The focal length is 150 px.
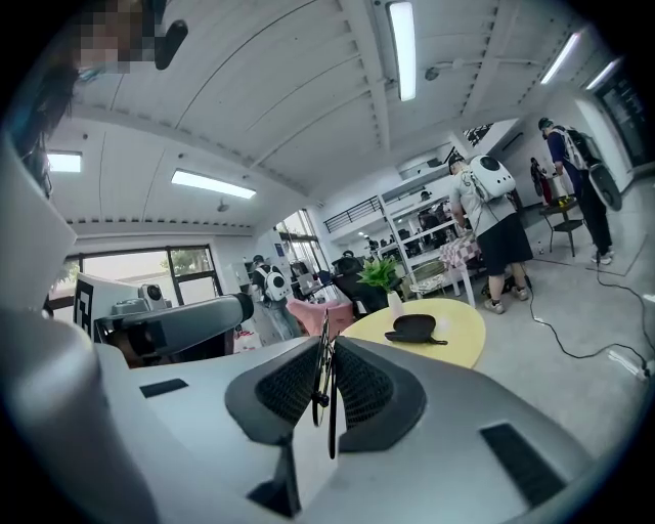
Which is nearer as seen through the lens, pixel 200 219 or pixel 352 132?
pixel 352 132

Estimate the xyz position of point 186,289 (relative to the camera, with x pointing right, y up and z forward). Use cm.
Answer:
(-276.6, -54.6, 237.0)

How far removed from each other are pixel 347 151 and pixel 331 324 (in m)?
2.85

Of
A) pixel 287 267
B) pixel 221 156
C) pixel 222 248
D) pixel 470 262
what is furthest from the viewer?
pixel 287 267

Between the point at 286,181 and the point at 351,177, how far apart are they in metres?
1.59

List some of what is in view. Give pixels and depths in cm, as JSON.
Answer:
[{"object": "case", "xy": [412, 329], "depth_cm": 48.4}]

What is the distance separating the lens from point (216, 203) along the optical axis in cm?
236.2

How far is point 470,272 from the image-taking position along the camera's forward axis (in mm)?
1887

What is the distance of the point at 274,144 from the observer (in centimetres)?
171.5

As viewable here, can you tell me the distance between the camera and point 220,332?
94mm

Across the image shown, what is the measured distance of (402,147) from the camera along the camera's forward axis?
2.44 meters

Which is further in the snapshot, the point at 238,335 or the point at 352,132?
the point at 238,335

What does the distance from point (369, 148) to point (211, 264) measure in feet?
13.50

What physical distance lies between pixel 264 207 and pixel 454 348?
3755 mm

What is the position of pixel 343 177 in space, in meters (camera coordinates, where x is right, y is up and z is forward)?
(0.333, 1.896, 3.247)

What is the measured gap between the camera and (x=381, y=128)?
6.506 ft

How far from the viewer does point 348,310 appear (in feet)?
5.75

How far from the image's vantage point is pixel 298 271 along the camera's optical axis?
5.06 m
